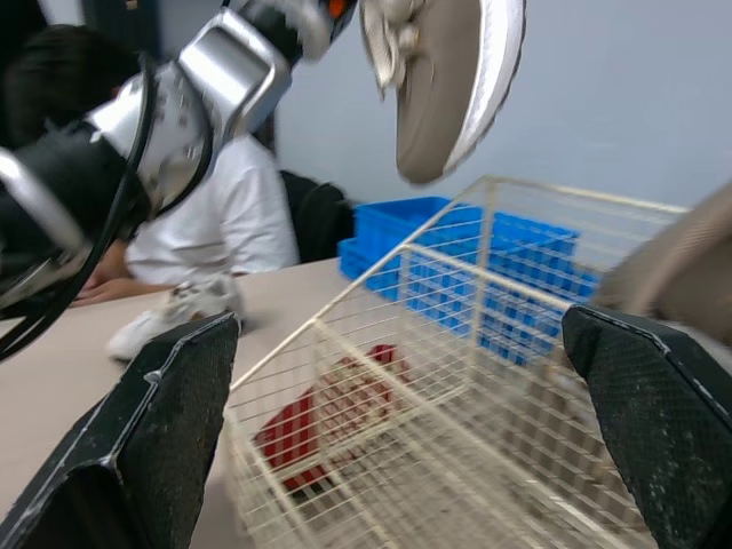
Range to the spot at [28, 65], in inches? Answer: 32.3 inches
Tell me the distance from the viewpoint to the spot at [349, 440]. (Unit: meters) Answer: 0.340 meters
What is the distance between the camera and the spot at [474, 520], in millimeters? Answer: 296 millimeters
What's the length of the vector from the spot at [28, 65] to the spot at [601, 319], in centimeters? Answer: 107.3 centimeters
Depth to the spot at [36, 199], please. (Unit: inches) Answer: 7.3 inches
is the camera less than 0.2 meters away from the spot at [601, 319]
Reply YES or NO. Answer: YES
